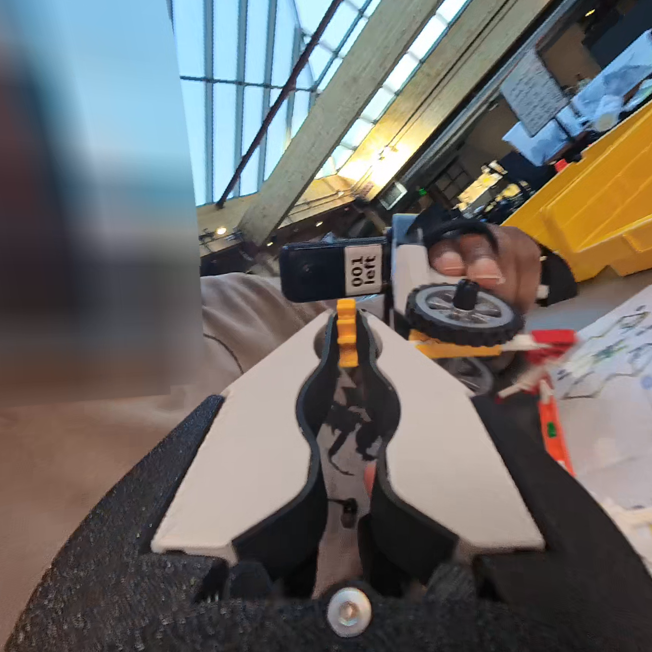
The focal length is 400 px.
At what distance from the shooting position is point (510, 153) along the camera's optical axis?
10.061 ft

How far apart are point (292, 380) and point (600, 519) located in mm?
69

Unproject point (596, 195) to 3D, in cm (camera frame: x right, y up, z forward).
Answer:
(28.2, 13.2, 40.6)

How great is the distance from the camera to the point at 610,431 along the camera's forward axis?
21.8 cm

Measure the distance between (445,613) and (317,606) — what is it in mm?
17

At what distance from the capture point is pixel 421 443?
3.11 inches

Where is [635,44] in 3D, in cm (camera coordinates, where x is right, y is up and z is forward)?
(169.9, 151.5, 218.5)

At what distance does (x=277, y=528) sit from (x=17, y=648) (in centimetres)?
3.5

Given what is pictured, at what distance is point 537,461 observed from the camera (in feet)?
0.240

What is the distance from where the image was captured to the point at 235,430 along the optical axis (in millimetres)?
84

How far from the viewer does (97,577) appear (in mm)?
59

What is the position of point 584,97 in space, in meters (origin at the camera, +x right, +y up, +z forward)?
(1.560, 1.355, 2.403)

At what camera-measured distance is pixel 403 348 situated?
111 millimetres

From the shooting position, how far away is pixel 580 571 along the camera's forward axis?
5.5 centimetres

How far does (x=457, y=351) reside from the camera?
154 mm
